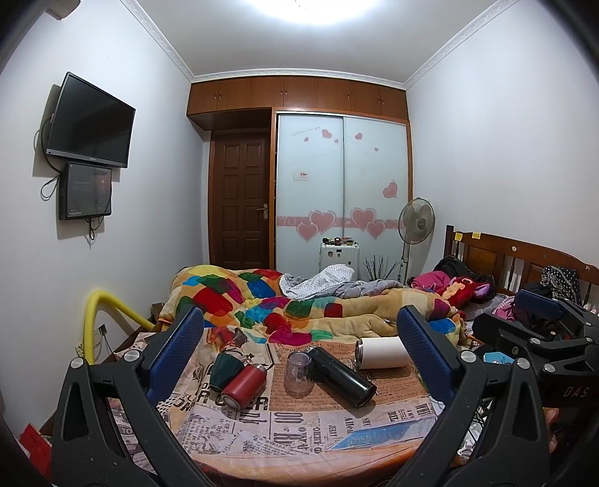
(1) how far is it the surface at [187, 132] to the fan at [415, 224]
Give it in millimetres. No need to be exact. Answer in a sentence.
Solution: The vector from the surface at [187, 132] to the fan at [415, 224] has a length of 2583 millimetres.
(2) the depth at the surface at [209, 177], in millimetres? No need to be exact. Answer in a sentence.
Solution: From the viewpoint of this photo, the surface at [209, 177] is 2817 millimetres away.
(3) Am I right that the white cup at [381, 353] is closer to the camera than the red flask at [244, 386], or not? (yes/no)
Solution: No
(4) I need to know: is the newspaper-print cloth at [300, 423] over 200 millimetres from the camera? (yes/no)
Solution: Yes
(5) Tell me how far into the scene the fan at [415, 224] sits, measured from the camera. Give it in millimetres. No need to be exact. Answer in a sentence.
Solution: The z-distance from the camera to the fan at [415, 224] is 1844 millimetres.
(6) What's the camera depth reading for the black flask at [340, 376], in millimetres? No need to be exact. Answer in a sentence.
Solution: Measured from the camera, the black flask at [340, 376] is 429 millimetres away.
(7) closest to cam between the colourful quilt at [300, 303] and the dark green cup at [223, 370]? Answer in a sentence.
Solution: Of the colourful quilt at [300, 303] and the dark green cup at [223, 370], the camera is closer to the dark green cup.
(8) Judging from the image, how far is the black flask at [340, 376] from the colourful quilt at [300, 303], in millimetres? No need to be exact. Answer in a sentence.
Solution: As the crow flies, the black flask at [340, 376] to the colourful quilt at [300, 303] is 636 millimetres.
